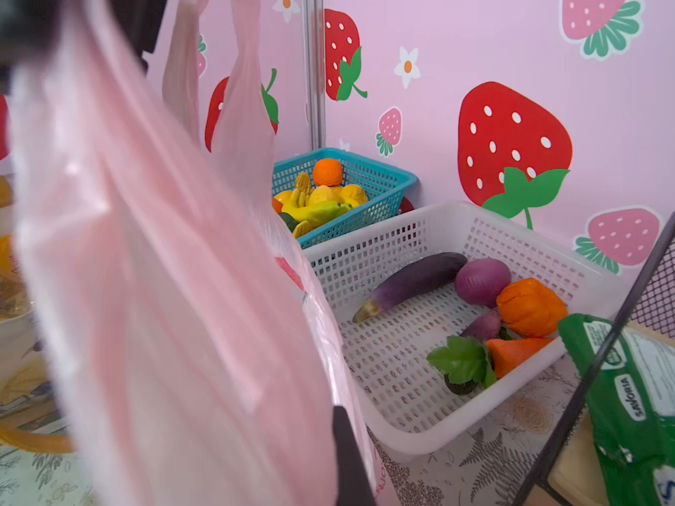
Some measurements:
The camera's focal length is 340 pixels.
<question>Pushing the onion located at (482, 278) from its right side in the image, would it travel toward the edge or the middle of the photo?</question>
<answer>The middle.</answer>
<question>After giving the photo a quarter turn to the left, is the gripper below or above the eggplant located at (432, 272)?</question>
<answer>Below.</answer>
